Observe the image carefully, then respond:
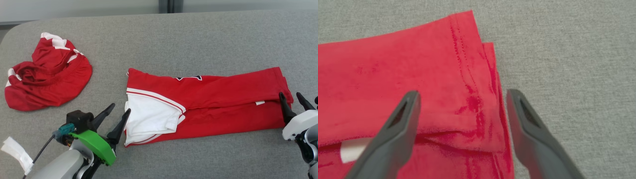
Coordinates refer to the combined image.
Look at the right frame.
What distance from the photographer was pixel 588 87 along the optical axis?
0.163 meters

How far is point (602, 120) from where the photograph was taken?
15.1 centimetres

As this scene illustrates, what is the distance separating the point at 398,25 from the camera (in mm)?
190

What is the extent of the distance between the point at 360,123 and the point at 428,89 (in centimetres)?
4.2

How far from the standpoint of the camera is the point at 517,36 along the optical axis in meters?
0.185

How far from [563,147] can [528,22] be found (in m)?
0.103

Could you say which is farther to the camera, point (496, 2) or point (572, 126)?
point (496, 2)

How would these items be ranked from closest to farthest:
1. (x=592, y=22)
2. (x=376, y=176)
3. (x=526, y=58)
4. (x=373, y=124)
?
(x=376, y=176), (x=373, y=124), (x=526, y=58), (x=592, y=22)

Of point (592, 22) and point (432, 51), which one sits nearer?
point (432, 51)

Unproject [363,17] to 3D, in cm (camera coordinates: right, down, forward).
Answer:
(-10.2, -6.4, 19.6)

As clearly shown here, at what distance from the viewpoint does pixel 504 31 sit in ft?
0.616

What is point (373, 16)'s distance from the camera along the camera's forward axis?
0.645 feet

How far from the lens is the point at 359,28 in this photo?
0.615 ft

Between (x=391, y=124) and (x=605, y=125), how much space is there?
12.8cm

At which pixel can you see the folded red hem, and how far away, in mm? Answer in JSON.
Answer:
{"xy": [477, 65], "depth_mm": 146}

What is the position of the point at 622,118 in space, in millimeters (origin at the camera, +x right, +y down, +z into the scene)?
(89, 18, 152)

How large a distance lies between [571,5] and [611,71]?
0.073 m

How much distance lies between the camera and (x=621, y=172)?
13.6 centimetres
